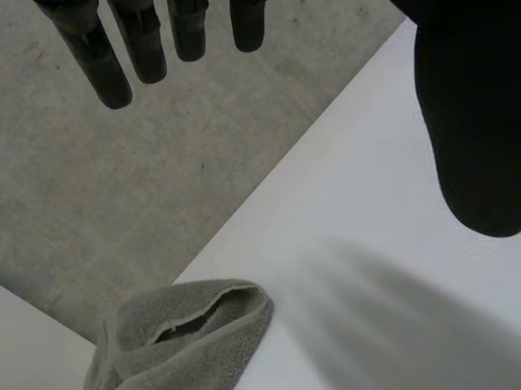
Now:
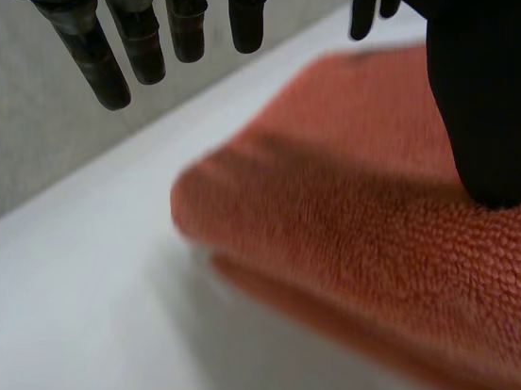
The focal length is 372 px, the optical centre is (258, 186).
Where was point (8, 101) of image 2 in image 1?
[214, 104]
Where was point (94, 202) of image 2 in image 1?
[313, 162]
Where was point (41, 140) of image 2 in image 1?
[243, 130]
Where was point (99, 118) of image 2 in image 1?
[281, 98]
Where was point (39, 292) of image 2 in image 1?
[323, 226]
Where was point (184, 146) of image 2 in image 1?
[374, 94]
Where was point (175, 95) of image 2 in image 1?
[337, 59]
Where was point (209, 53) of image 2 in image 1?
[357, 9]
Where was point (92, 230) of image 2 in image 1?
[334, 176]
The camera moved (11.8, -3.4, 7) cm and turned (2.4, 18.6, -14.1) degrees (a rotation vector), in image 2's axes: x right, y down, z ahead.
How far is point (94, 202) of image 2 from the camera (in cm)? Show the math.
Match in image 1: (313, 162)
Lens distortion: small
Corrected for the turn = (313, 162) rotated by (-2.4, -18.6, 14.1) degrees = (195, 177)
Shift in x = 195 − 94 = 101 px
Pixels from centre = 195 − 258 = -63 px
Depth = (focal length × move right − pixels from centre × move ahead) ÷ shift = (372 × 11.8 − (-63) × 7) ÷ 101 = (4389.6 − (-441)) ÷ 101 = 4830.6 ÷ 101 = 47.8 cm
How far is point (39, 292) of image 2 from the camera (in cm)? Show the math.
Match in image 1: (323, 226)
Lens distortion: small
Corrected for the turn = (323, 226) rotated by (-2.4, -18.6, 14.1) degrees = (189, 242)
Shift in x = 189 − 39 = 150 px
Pixels from centre = 189 − 258 = -69 px
Depth = (focal length × move right − pixels from centre × move ahead) ÷ shift = (372 × 11.8 − (-69) × 7) ÷ 150 = (4389.6 − (-483)) ÷ 150 = 4872.6 ÷ 150 = 32.5 cm
